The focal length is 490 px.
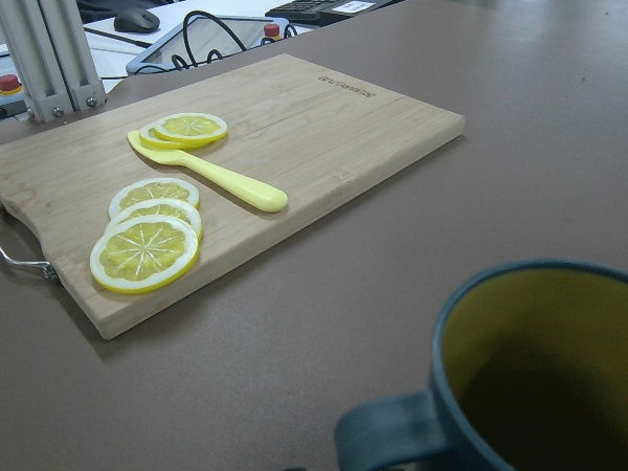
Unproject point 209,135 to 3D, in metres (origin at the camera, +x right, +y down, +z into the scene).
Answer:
(-0.081, -0.077, 0.376)

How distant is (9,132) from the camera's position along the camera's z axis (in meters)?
0.439

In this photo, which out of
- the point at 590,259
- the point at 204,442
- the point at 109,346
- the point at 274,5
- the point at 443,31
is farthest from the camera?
the point at 274,5

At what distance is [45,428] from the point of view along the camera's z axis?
0.215 meters

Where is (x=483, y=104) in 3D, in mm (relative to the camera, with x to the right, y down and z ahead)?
(163, -127, 472)

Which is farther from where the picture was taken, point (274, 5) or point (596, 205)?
point (274, 5)

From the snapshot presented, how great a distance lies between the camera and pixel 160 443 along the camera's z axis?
209mm

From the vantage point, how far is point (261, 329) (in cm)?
25.8

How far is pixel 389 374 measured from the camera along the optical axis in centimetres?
23.5

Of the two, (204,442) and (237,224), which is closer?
(204,442)

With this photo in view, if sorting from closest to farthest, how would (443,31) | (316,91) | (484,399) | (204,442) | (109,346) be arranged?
1. (484,399)
2. (204,442)
3. (109,346)
4. (316,91)
5. (443,31)

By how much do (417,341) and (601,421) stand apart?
0.094 metres

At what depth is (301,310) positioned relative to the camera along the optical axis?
267 mm

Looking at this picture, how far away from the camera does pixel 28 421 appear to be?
0.218 meters

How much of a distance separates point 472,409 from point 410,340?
0.218ft

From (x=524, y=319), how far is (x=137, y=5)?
57.78 inches

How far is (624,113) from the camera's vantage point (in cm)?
45.0

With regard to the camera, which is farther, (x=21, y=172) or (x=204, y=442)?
(x=21, y=172)

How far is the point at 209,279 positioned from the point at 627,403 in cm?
20.6

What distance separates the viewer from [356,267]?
29.4cm

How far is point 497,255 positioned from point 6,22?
0.425 metres

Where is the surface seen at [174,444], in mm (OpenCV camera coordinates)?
(-60, 90, 209)

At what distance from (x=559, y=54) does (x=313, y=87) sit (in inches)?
12.40
